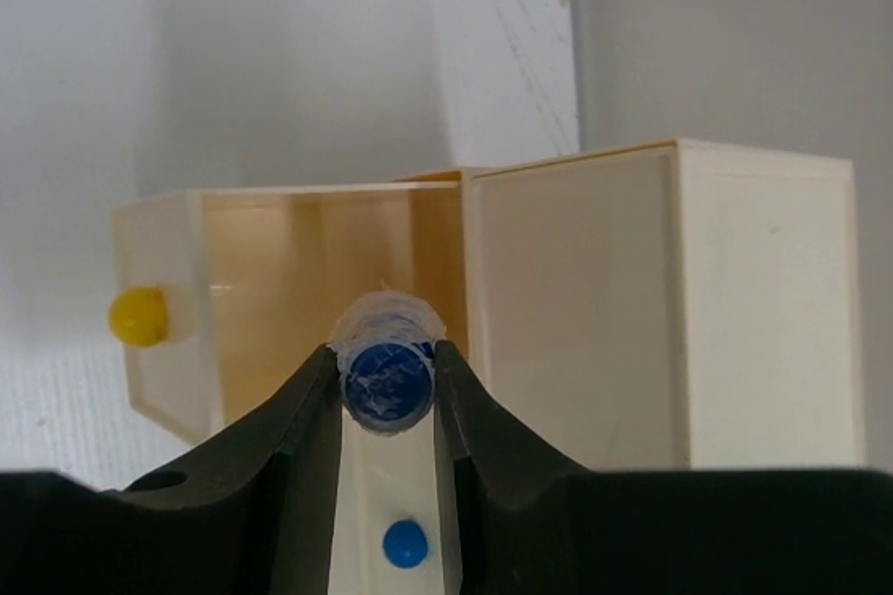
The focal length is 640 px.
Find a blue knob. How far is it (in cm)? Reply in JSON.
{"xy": [403, 542], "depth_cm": 26.1}
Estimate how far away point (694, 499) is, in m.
0.03
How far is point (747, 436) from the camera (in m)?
0.20
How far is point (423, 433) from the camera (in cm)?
26.0
